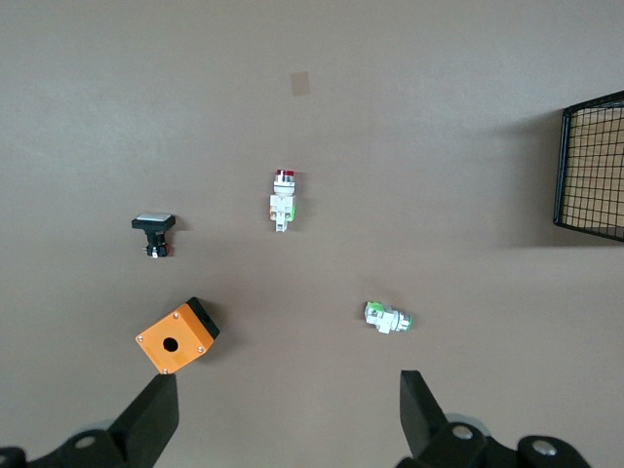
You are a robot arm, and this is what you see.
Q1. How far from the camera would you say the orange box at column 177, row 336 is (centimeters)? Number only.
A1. 51.8

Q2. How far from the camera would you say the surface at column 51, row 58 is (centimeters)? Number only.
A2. 52.2

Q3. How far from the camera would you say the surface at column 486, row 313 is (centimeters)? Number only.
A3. 55.2

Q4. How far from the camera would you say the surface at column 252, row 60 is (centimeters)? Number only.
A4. 50.7

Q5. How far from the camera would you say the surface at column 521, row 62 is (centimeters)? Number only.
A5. 48.7

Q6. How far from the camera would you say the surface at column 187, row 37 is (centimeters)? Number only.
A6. 50.6

